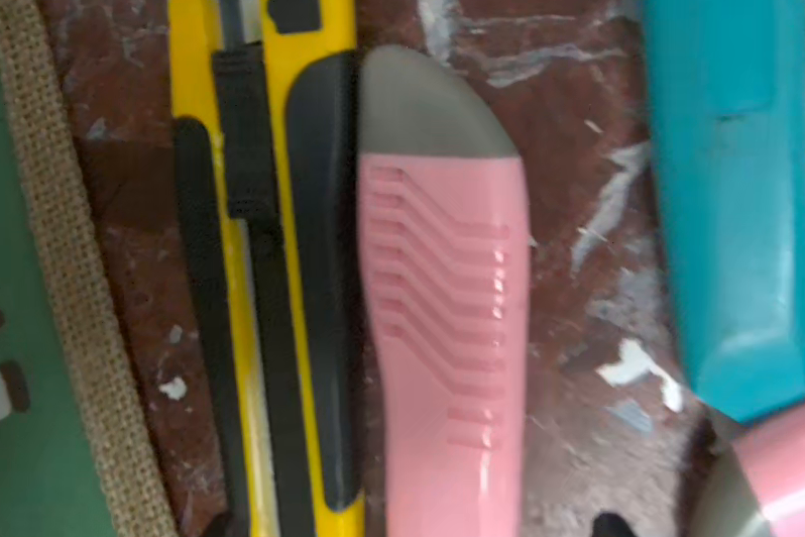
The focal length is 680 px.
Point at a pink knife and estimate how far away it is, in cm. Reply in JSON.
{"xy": [441, 170], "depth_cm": 13.1}
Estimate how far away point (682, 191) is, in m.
0.13
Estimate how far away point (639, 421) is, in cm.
14.3
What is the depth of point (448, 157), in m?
0.13
